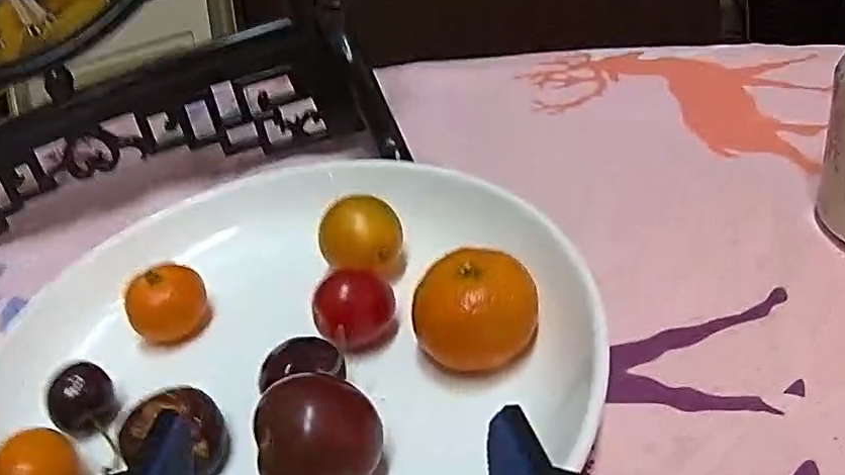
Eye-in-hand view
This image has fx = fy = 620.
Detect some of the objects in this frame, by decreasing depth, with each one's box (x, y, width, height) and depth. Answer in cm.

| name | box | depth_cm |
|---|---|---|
| red cherry tomato | [312, 270, 84, 82] | 23.0 |
| dark cherry | [46, 362, 71, 73] | 22.8 |
| dark cherry | [259, 336, 87, 56] | 21.7 |

